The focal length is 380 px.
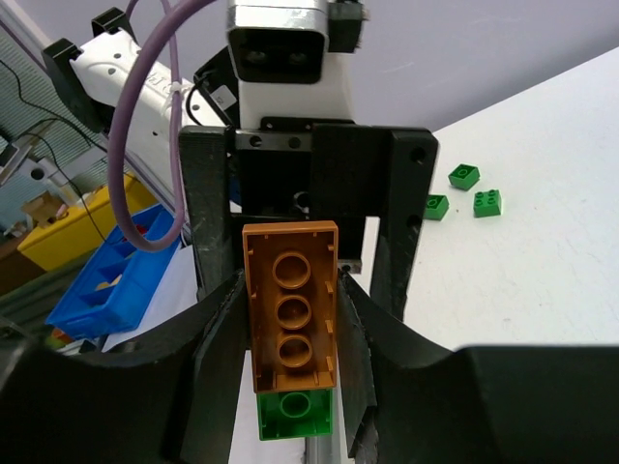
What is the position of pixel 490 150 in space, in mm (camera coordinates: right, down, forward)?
(296, -143, 617)

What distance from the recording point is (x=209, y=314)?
0.098 meters

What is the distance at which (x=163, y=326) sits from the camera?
0.090 m

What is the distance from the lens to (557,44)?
0.677 metres

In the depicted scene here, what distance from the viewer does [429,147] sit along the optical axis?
0.590ft

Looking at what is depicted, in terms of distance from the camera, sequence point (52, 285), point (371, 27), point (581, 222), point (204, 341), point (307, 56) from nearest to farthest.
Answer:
point (204, 341), point (307, 56), point (581, 222), point (371, 27), point (52, 285)

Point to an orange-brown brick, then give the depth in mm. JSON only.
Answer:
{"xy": [290, 309], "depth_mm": 137}

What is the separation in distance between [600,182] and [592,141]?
88mm

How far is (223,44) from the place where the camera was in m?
0.660

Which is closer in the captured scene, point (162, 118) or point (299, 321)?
point (299, 321)

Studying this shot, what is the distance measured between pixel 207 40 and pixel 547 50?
61.3 centimetres

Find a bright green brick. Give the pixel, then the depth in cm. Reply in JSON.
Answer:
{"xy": [295, 416], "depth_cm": 14.8}

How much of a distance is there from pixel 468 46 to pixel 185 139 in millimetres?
686

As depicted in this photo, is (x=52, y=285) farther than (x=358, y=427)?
Yes

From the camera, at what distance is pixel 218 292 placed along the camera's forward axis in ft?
0.384

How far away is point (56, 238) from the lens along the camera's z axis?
3.649 meters

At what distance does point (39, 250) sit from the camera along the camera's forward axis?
12.176ft

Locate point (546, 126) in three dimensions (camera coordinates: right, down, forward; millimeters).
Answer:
(373, -175, 589)

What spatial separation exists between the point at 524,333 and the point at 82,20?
80.9 cm
